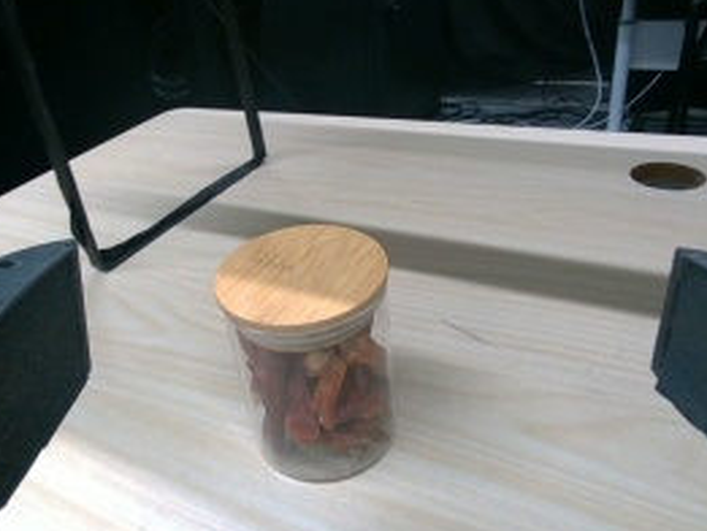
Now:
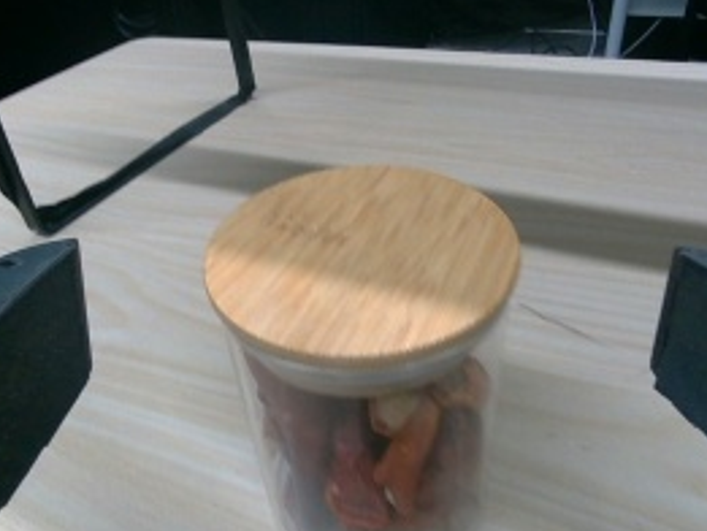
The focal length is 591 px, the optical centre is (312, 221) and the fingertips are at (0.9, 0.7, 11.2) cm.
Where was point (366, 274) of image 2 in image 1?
[301, 286]
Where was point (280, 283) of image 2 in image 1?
[254, 290]
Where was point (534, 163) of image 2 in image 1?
[475, 217]
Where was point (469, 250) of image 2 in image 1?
[360, 273]
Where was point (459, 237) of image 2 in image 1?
[356, 266]
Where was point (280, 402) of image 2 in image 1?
[258, 363]
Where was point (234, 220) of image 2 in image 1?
[232, 257]
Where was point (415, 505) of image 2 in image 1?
[336, 424]
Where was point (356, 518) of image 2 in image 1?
[302, 433]
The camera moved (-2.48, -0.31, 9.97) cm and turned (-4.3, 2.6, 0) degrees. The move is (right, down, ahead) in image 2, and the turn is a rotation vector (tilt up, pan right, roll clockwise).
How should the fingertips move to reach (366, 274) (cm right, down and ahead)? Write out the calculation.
Match in image 1: (301, 286)
Lens distortion: small
With the camera's turn undone = (301, 286) rotated by (4.3, -2.6, 0) degrees = (274, 241)
Shift in x = 274 - 366 = -92 px
Pixels from centre = 274 - 312 = -38 px
Depth = (focal length × move right - pixels from centre × move ahead) / shift = (591 × (-2.48) - (-38) × 9.97) / (-92) = (-1465.68 - (-378.86)) / (-92) = -1086.82 / (-92) = 11.8 cm
Right of the camera = (x - centre x) × depth / focal length = (366 - 312) × 11.8 / 591 = 1.1 cm
Down from the camera = (y - centre y) × depth / focal length = (274 - 221) × 11.8 / 591 = 1.1 cm
From the fingertips = (right, down, depth) - fingertips = (1.1, 1.1, 11.8) - (0.9, 0.7, 11.2) = (0.2, 0.4, 0.6) cm
Between the fingers? yes
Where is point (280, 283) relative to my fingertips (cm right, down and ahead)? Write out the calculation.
Match in image 1: (254, 290)
Lens distortion: small
With the camera's turn undone = (254, 290) rotated by (4.3, -2.6, 0) degrees = (227, 246)
Shift in x = 227 - 280 = -53 px
Pixels from centre = 227 - 312 = -85 px
Depth = (focal length × move right - pixels from centre × move ahead) / shift = (591 × (-2.48) - (-85) × 9.97) / (-53) = (-1465.68 - (-847.45)) / (-53) = -618.23 / (-53) = 11.7 cm
Right of the camera = (x - centre x) × depth / focal length = (280 - 312) × 11.7 / 591 = -0.6 cm
Down from the camera = (y - centre y) × depth / focal length = (283 - 221) × 11.7 / 591 = 1.2 cm
From the fingertips = (right, down, depth) - fingertips = (-0.6, 1.2, 11.7) - (0.9, 0.7, 11.2) = (-1.5, 0.5, 0.5) cm
Between the fingers? yes
